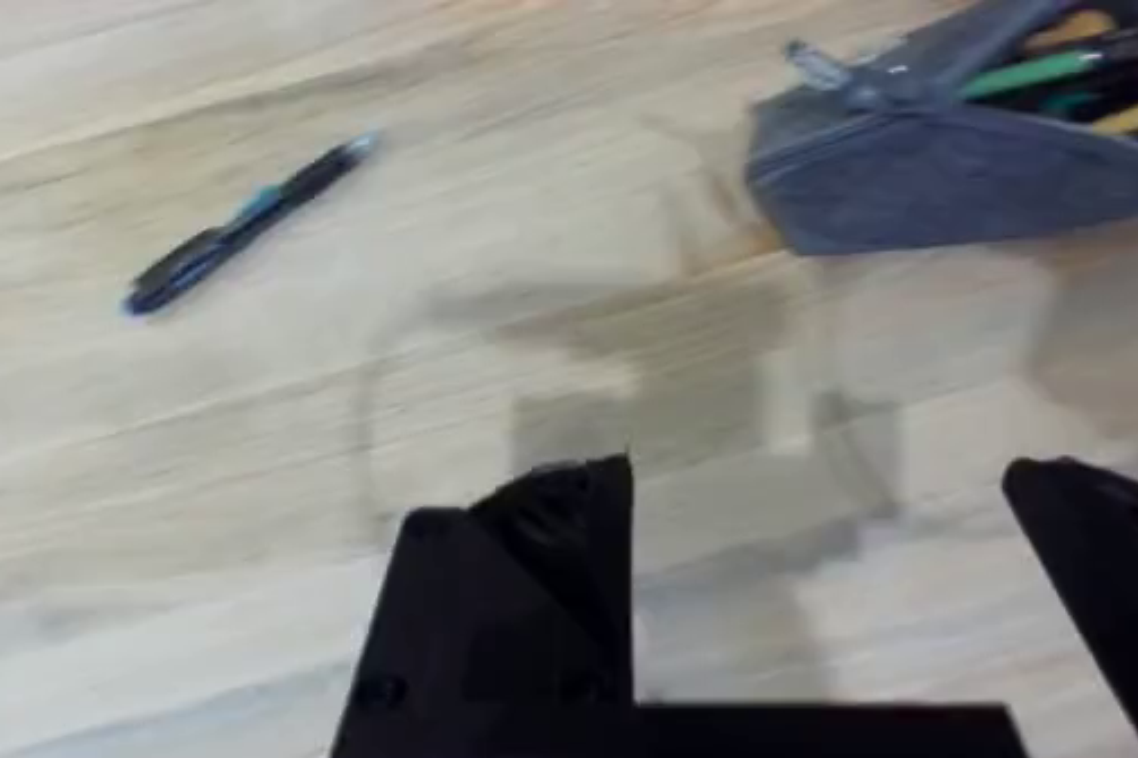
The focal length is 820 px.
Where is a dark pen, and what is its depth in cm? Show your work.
Pixel: (252, 220)
Edges: (124, 309), (376, 133)
Span in the image = √((376 - 124)² + (309 - 133)²) = 307 px
Actual span ≈ 14.4 cm
Depth = focal length · actual span / span in the image = 820 · 14.4 / 307 = 38.5 cm
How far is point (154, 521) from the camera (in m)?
0.402
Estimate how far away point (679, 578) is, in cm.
41.3
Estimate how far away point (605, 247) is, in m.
0.402
